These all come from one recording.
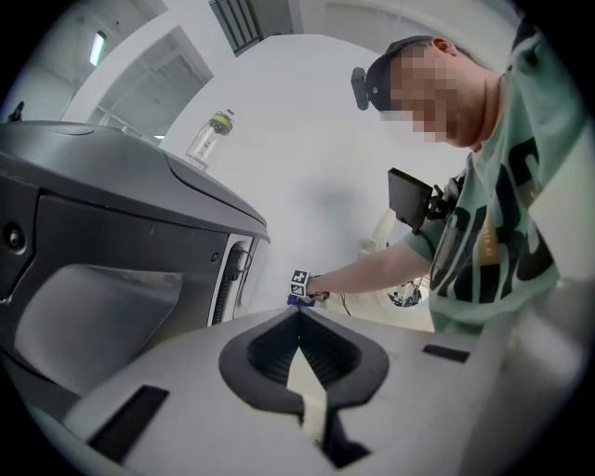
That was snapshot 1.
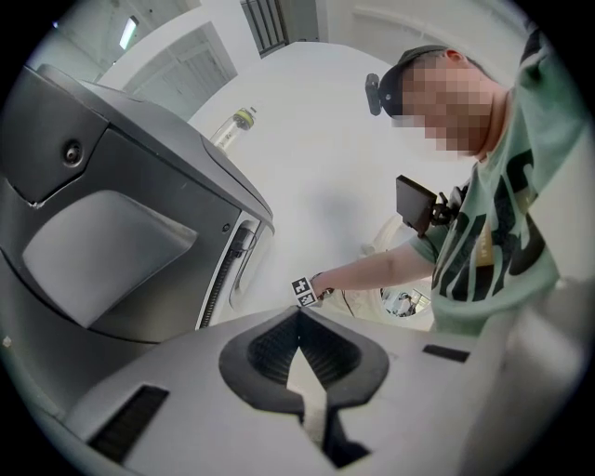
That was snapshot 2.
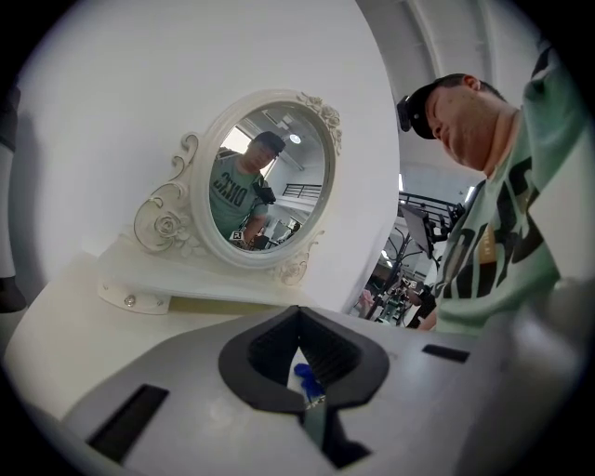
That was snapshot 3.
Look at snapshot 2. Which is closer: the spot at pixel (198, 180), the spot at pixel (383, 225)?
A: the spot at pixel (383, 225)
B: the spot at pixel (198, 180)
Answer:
B
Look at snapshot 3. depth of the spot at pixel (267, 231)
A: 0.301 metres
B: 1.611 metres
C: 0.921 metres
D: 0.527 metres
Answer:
D
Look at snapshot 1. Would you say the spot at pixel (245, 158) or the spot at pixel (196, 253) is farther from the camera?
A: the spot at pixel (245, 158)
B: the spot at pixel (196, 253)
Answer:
A
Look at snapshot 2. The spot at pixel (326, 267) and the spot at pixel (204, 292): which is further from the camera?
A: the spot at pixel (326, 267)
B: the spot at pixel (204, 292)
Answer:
A
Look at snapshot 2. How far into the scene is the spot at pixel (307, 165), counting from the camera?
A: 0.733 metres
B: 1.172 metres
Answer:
A
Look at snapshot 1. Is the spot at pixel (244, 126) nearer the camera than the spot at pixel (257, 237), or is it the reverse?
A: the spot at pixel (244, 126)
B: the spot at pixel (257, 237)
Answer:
B
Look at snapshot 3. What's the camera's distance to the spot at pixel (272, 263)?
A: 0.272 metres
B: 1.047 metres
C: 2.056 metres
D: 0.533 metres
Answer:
D
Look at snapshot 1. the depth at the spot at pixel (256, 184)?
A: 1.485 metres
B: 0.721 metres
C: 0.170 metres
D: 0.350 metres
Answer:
B
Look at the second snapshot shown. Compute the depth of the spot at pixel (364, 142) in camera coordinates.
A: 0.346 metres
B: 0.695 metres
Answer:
B
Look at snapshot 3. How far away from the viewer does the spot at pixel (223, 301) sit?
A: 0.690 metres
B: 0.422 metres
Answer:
B
